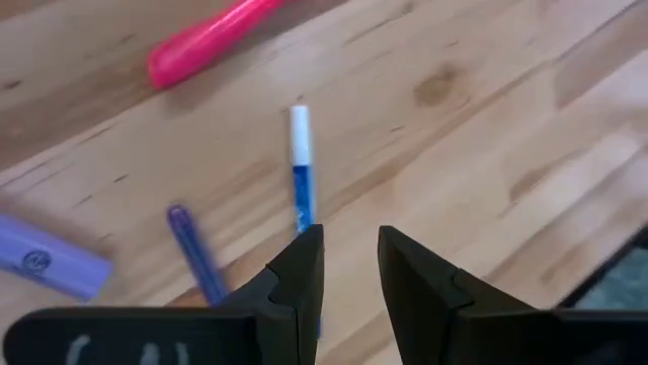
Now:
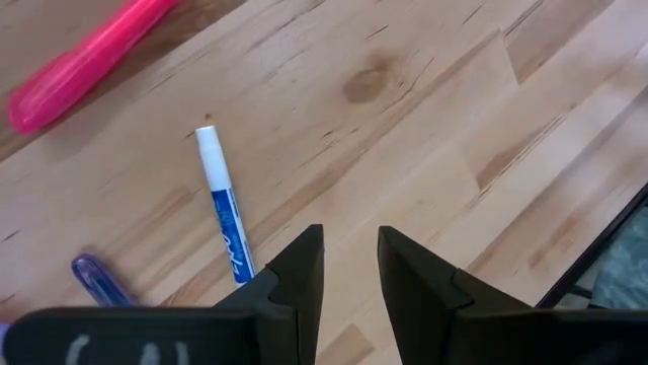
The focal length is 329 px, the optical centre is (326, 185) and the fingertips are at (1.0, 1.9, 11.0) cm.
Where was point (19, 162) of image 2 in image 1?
[143, 111]
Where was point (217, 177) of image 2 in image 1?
[300, 154]
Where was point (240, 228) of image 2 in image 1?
[312, 202]
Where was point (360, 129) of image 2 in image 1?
[423, 130]
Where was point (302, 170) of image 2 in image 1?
[369, 159]
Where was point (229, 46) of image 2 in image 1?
[330, 37]
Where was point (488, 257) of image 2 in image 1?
[509, 265]
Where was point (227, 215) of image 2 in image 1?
[303, 189]
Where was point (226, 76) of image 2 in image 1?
[322, 64]
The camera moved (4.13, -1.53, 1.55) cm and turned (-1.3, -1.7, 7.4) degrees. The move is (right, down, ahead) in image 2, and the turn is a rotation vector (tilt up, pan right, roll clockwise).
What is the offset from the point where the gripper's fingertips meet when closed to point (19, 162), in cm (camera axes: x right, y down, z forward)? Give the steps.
Same point in image 1: (143, 111)
Lens distortion: small
With the camera's turn undone = (143, 111) rotated by (1.3, 1.7, -7.4) degrees = (146, 128)
Parallax in x = 146 - 19 = 127 px
Pixels from centre = 146 - 326 = -180 px
Depth = (focal length · move right - pixels from centre · move ahead) / parallax = (329 · 4.13 - (-180) · 1.55) / 127 = (1358.77 - (-279)) / 127 = 1637.77 / 127 = 12.9 cm
Right of the camera ≈ -12.2 cm
Down from the camera ≈ -0.9 cm
From the fingertips = (right, down, depth) - fingertips = (-12.2, -0.9, 12.9) - (1.0, 1.9, 11.0) = (-13.2, -2.8, 1.9) cm
Is that point where the fingertips would close? no
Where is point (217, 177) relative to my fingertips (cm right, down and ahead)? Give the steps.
Same point in image 1: (300, 154)
Lens distortion: small
With the camera's turn undone = (300, 154) rotated by (1.3, 1.7, -7.4) degrees = (305, 150)
Parallax in x = 305 - 217 = 88 px
Pixels from centre = 305 - 326 = -21 px
Depth = (focal length · move right - pixels from centre · move ahead) / parallax = (329 · 4.13 - (-21) · 1.55) / 88 = (1358.77 - (-32.55)) / 88 = 1391.32 / 88 = 15.8 cm
Right of the camera = (x - centre x) · depth / focal length = (217 - 326) · 15.8 / 329 = -5.2 cm
Down from the camera = (y - centre y) · depth / focal length = (177 - 185) · 15.8 / 329 = -0.4 cm
From the fingertips = (right, down, depth) - fingertips = (-5.2, -0.4, 15.8) - (1.0, 1.9, 11.0) = (-6.2, -2.3, 4.8) cm
Is that point where the fingertips would close? no
